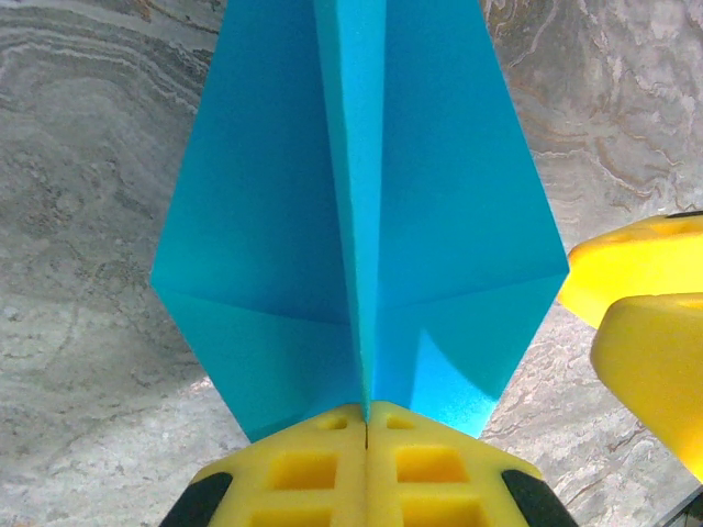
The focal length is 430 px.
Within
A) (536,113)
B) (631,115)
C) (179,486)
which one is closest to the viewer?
(179,486)

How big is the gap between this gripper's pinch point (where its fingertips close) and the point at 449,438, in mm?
25

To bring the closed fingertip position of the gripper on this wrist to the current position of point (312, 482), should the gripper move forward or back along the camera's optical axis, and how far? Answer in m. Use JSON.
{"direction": "back", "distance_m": 0.021}

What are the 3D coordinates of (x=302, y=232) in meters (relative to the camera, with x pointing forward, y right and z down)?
(0.080, -0.010, -0.006)

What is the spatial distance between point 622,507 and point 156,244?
0.292 metres

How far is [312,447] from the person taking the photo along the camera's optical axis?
7.2 cm

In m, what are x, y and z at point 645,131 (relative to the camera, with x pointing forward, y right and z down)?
(0.183, 0.124, -0.057)

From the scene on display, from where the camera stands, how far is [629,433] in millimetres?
234

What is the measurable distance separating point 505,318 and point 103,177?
86 millimetres

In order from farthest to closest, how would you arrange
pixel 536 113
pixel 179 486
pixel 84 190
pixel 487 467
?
pixel 536 113
pixel 179 486
pixel 84 190
pixel 487 467

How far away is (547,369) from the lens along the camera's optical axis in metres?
0.182

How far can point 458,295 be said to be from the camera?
83mm

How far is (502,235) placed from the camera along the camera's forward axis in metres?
0.080

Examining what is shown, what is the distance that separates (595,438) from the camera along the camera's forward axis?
0.216 m

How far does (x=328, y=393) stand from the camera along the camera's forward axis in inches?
3.46

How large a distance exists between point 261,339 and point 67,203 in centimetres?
4.8

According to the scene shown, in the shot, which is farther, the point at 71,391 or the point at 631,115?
the point at 631,115

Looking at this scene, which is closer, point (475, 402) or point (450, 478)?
point (450, 478)

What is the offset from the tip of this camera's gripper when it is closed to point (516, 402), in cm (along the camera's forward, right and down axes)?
(8.3, 6.4, 2.2)

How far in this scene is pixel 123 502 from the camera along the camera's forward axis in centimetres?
10.4

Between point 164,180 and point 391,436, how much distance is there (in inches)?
2.79

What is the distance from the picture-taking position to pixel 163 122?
0.300ft

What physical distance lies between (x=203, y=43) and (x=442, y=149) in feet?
0.187

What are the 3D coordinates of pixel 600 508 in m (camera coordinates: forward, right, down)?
(0.236, 0.135, 0.136)

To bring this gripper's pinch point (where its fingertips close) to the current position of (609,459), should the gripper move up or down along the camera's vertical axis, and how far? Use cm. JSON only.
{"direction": "down", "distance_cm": 7.0}

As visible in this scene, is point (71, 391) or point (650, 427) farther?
point (71, 391)
